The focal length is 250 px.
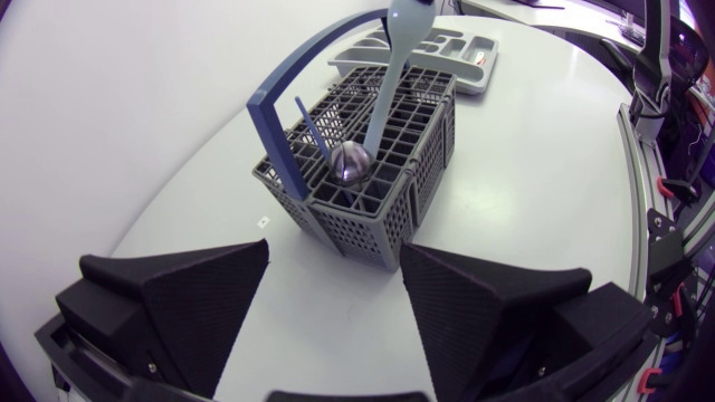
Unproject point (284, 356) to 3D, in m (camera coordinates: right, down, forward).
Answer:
(-0.069, 0.192, 0.225)

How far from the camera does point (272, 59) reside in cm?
67.6

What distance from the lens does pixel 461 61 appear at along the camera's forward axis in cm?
43.8

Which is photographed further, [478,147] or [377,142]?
[478,147]

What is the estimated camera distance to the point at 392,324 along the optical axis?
0.734 ft

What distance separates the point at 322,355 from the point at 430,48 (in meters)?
0.621

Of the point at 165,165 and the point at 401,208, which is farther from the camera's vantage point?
the point at 165,165

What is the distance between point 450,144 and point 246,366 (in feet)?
1.248

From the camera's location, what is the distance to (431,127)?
21.5 cm

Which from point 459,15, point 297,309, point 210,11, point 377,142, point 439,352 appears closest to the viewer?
point 439,352

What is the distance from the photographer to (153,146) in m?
0.488

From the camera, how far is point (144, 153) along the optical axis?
0.472 m

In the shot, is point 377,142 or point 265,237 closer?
point 377,142

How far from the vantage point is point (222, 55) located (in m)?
0.554

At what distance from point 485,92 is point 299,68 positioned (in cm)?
40.7

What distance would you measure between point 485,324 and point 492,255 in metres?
0.240

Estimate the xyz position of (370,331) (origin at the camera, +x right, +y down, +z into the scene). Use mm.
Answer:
(24, 151, 225)

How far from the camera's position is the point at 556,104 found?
34.6 cm

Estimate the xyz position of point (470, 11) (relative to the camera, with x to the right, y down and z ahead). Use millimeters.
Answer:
(684, -944, 1043)

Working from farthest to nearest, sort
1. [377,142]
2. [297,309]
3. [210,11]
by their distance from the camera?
[210,11] → [297,309] → [377,142]

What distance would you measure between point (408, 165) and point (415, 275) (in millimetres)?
115

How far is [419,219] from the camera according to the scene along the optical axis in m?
0.268

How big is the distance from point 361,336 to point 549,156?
35.1 centimetres
